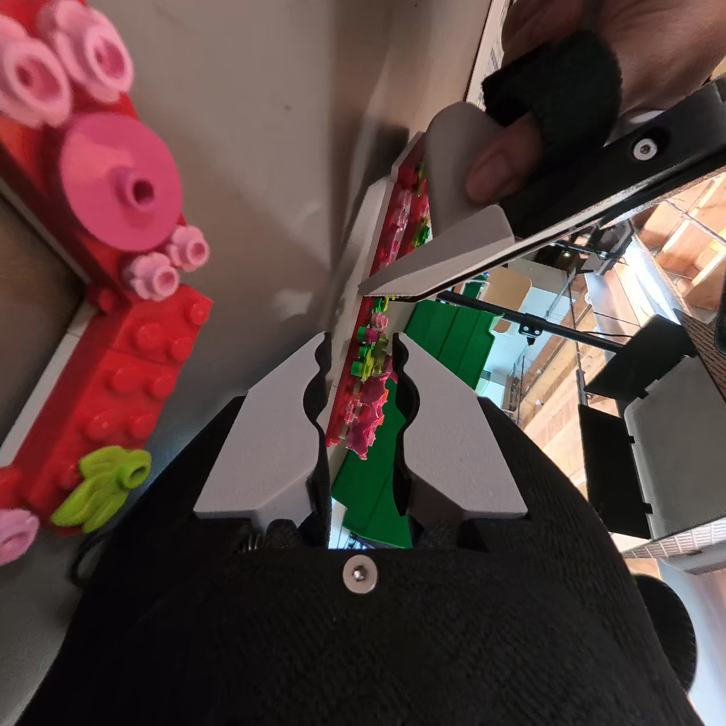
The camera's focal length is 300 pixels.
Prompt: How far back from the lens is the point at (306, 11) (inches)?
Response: About 2.8 inches

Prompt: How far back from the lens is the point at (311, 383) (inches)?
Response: About 3.9 inches

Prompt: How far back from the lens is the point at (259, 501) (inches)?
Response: About 2.6 inches

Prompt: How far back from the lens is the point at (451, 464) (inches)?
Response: About 2.9 inches

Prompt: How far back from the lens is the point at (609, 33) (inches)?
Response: About 3.6 inches

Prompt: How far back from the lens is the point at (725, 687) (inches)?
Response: About 53.1 inches

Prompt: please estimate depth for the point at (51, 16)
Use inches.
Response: About 1.1 inches

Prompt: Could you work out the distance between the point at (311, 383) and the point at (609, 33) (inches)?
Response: About 5.5 inches

